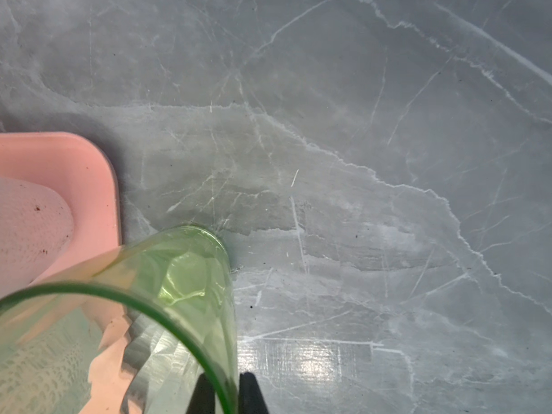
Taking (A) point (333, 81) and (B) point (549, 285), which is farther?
(B) point (549, 285)

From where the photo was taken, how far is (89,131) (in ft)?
0.639

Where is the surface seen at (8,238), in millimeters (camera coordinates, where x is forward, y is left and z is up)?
(127, 128, -14)

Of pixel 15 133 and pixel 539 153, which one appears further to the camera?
pixel 539 153

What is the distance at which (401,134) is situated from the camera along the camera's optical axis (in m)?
0.213

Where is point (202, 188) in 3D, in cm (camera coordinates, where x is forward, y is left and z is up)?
(20.6, 5.2, 1.2)

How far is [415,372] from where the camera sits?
233 mm

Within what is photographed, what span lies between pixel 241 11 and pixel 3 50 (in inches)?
6.44

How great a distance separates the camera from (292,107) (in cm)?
20.5

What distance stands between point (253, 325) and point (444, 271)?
137 millimetres

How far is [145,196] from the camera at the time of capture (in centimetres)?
20.3

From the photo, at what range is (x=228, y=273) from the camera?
0.693ft

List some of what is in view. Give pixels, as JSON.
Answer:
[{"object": "green tumbler", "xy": [184, 282]}]

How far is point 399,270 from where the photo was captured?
0.733 ft

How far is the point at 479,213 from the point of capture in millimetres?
223

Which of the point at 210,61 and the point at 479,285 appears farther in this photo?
the point at 479,285

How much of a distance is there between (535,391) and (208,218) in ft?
0.852

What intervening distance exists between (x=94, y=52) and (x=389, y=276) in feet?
0.811
